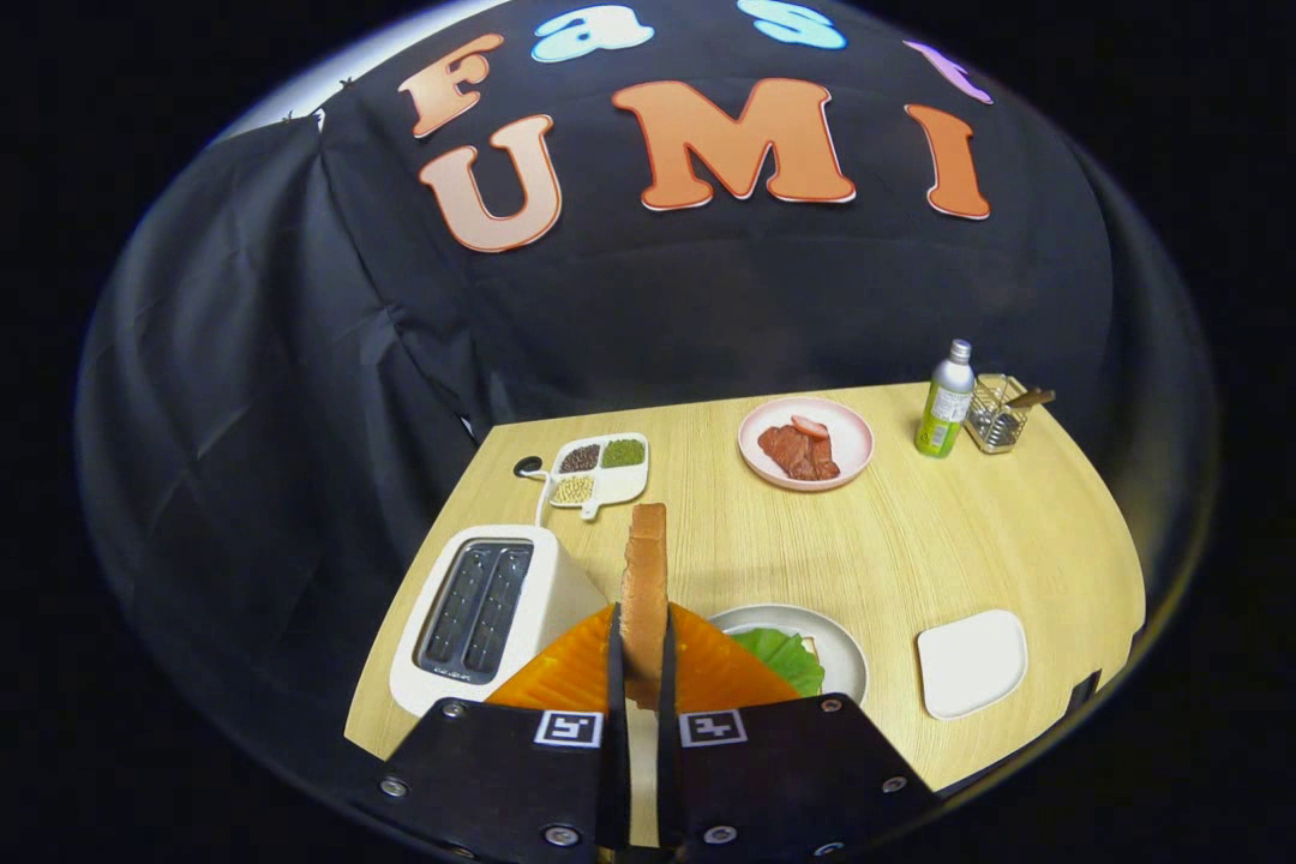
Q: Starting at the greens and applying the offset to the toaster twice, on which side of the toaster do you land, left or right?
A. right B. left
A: B.
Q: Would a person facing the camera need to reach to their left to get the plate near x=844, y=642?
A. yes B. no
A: A.
